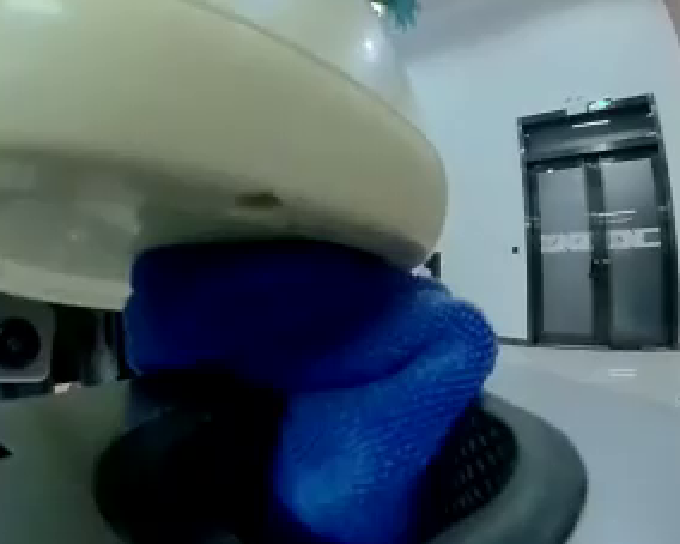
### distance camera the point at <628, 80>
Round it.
about 3.5 metres

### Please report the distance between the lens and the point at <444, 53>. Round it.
about 5.1 metres

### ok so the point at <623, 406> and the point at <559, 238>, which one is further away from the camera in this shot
the point at <559, 238>

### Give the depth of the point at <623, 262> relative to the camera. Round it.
about 4.0 metres

